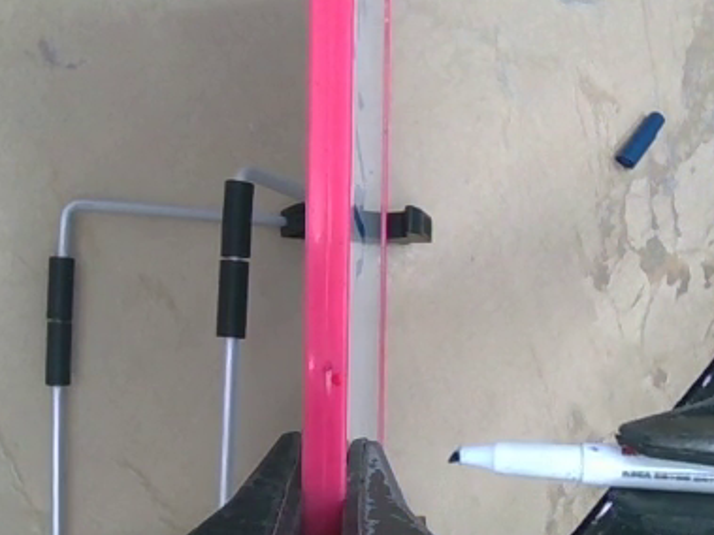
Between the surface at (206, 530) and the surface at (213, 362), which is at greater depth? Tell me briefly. the surface at (213, 362)
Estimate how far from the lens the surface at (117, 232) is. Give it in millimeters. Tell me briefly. Depth: 349 millimeters.
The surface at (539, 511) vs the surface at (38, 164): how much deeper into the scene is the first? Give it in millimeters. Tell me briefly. Approximately 116 millimeters.
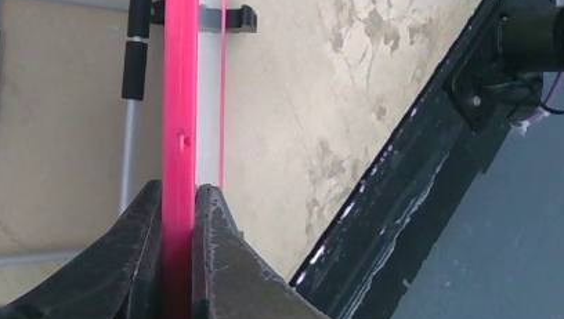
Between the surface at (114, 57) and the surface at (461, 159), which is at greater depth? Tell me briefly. the surface at (461, 159)
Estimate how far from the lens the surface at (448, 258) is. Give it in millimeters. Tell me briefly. Depth: 599 millimeters.
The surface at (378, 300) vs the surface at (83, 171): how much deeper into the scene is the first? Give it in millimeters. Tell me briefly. Approximately 187 millimeters.
